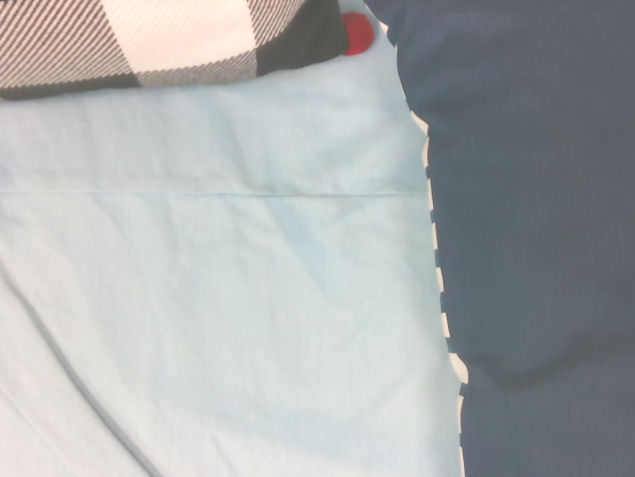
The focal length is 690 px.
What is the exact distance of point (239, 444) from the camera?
0.487m

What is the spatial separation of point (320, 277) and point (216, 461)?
147mm

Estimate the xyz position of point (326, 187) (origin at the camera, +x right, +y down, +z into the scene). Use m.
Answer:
(0.007, -0.036, 0.494)

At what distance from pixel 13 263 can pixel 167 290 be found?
11.6cm

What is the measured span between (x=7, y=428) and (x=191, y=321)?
0.500 feet

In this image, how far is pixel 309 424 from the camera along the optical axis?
486 millimetres

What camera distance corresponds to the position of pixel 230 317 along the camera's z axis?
49.4 cm

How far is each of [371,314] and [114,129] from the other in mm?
230

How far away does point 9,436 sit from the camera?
1.641 feet

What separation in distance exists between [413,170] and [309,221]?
8.2 centimetres

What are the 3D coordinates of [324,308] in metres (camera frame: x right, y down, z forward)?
(0.005, 0.049, 0.490)

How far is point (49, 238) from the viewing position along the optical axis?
50.8 cm

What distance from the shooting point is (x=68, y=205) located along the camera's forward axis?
1.666 ft

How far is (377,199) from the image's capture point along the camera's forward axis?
0.492 m

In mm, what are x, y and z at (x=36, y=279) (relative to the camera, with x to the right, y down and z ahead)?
(-205, 30, 507)

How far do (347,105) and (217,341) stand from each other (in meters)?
0.192

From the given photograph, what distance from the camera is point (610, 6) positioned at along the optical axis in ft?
1.315

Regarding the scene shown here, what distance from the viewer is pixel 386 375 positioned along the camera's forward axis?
0.487 m
